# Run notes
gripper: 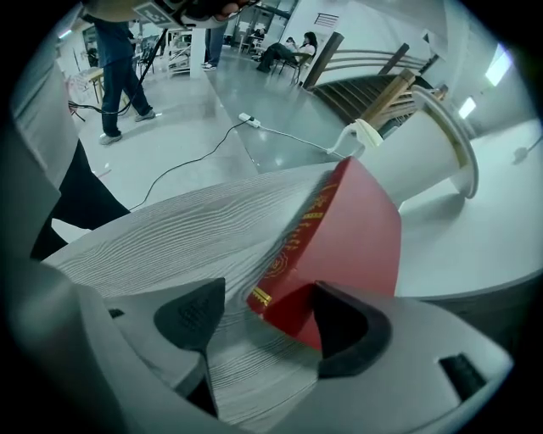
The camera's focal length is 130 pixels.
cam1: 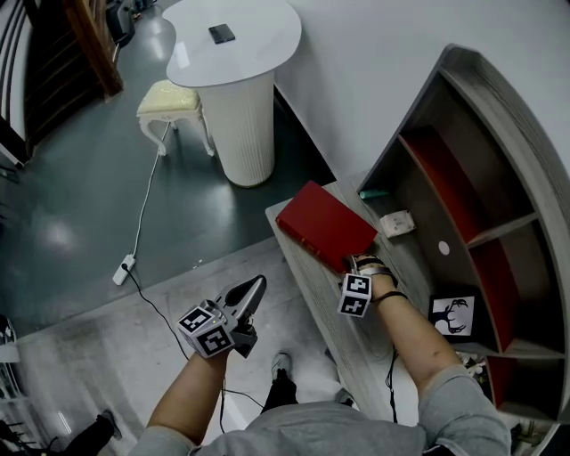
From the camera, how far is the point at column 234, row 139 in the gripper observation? Maybe 84.0 cm.
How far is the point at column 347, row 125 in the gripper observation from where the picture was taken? I'd say 158.5 cm.
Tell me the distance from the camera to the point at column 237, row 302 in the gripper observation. Its depth is about 11.7 cm.
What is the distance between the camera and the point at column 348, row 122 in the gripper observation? Roughly 156.8 cm from the viewpoint.
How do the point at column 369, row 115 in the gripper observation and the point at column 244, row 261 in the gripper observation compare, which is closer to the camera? Should be the point at column 244, row 261 in the gripper observation.
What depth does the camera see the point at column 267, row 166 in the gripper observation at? Close to 76.1 cm.
